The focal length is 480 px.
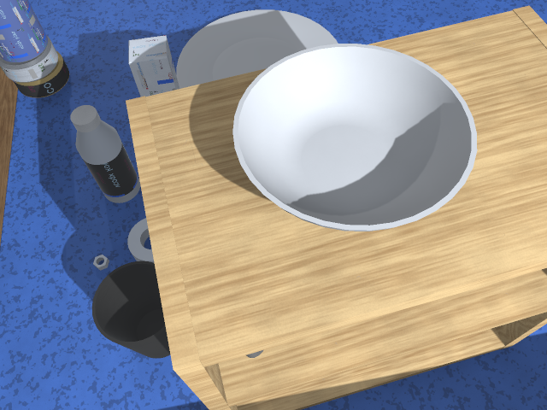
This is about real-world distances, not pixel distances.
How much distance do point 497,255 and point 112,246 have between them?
0.477 metres

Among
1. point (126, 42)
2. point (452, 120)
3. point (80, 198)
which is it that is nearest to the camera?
point (452, 120)

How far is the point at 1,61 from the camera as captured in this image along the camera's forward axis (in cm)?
69.9

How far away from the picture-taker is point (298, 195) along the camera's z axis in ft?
0.957

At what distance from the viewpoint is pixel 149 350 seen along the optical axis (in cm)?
48.3

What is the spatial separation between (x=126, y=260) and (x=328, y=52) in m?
0.402

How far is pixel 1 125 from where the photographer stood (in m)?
1.900

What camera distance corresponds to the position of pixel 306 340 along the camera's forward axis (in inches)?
15.49

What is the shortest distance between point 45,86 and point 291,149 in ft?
1.901

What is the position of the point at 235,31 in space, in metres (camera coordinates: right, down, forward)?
(-0.065, -0.295, 0.809)

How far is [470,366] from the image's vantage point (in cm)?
53.0

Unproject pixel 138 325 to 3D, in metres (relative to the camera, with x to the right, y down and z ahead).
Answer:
(-0.158, 0.141, 0.555)

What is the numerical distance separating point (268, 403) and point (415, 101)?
346mm

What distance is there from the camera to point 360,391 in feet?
1.699

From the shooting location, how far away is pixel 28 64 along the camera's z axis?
2.284 ft

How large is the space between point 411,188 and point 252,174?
9.8cm

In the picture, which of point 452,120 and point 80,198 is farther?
point 80,198

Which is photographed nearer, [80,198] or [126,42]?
[80,198]

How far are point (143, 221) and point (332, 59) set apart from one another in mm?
377

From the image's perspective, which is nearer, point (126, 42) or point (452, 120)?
point (452, 120)

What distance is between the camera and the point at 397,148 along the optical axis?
0.313 metres

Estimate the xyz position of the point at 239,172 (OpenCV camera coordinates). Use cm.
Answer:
(-2.2, -2.1, 31.0)

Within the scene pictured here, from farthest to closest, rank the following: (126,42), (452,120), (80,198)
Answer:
(126,42) → (80,198) → (452,120)
